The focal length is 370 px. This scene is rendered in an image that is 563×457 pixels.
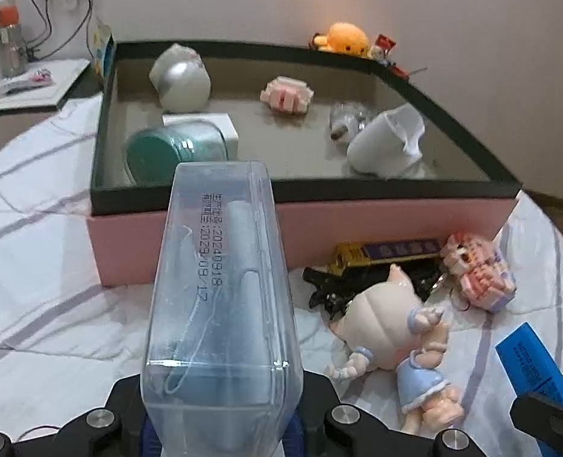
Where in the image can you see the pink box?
(287,240)

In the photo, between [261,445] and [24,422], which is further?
[24,422]

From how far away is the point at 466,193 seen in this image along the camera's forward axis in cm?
21.3

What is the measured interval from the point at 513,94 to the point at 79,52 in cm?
193.9

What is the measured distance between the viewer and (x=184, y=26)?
1.134 meters

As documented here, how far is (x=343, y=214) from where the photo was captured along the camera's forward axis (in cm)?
18.7

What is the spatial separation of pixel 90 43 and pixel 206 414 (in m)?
1.391

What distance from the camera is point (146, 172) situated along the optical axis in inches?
7.61

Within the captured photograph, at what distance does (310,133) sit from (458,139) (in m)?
0.132

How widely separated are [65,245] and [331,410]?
0.165 metres

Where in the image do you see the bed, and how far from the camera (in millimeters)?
(15, 276), 154 millimeters

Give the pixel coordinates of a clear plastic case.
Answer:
(220, 312)

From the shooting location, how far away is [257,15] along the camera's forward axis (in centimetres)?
116.1

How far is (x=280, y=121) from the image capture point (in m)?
0.327

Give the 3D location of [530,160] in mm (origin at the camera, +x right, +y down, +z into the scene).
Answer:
(1509, -419, 1832)

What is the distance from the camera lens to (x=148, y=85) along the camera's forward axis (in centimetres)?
31.8

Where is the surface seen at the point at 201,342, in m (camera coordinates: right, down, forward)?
(-0.016, 0.023, 0.070)

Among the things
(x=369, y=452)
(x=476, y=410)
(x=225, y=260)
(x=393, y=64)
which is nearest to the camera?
(x=369, y=452)

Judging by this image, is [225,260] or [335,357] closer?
[225,260]

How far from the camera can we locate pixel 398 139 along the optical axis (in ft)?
0.802
